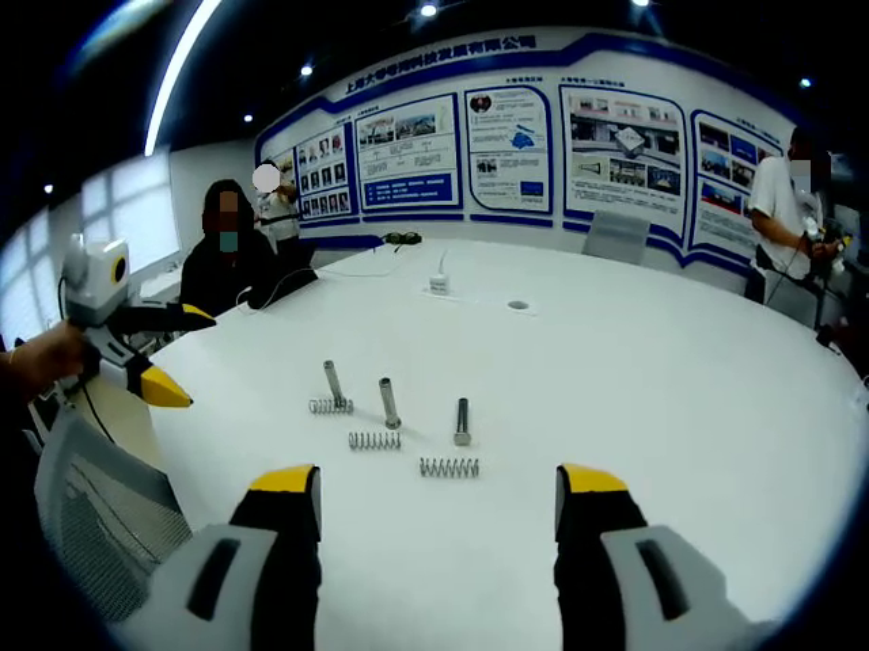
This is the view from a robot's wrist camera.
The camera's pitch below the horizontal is 27 degrees.
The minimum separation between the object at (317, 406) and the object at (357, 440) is 36 mm.
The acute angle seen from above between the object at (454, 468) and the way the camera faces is 82 degrees.
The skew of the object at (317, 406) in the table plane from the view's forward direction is 89 degrees.
